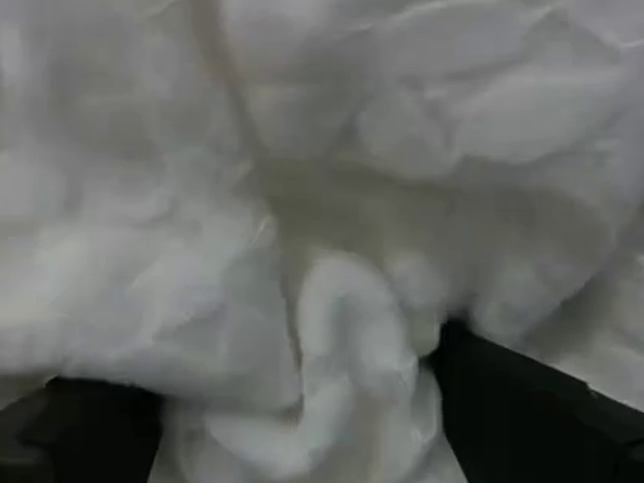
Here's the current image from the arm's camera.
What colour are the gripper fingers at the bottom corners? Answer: Black
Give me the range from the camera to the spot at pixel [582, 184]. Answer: The spot at pixel [582, 184] is at a depth of 9.2 cm.
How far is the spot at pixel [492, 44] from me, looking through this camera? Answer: The z-distance from the camera to the spot at pixel [492, 44] is 8.5 cm.
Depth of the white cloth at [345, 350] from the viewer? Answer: The camera sees the white cloth at [345, 350] at a depth of 8.9 cm.
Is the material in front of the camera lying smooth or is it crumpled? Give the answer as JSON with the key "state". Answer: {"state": "crumpled"}
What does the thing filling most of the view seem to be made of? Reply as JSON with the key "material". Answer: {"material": "fabric"}
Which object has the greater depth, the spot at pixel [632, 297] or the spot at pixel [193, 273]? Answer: For the spot at pixel [632, 297] versus the spot at pixel [193, 273], the deeper object is the spot at pixel [632, 297].
